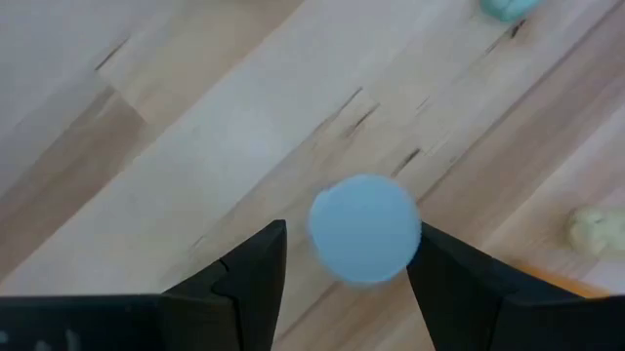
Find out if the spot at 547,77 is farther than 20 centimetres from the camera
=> no
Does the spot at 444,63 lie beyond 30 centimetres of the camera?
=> no
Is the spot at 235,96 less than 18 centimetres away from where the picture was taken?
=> yes
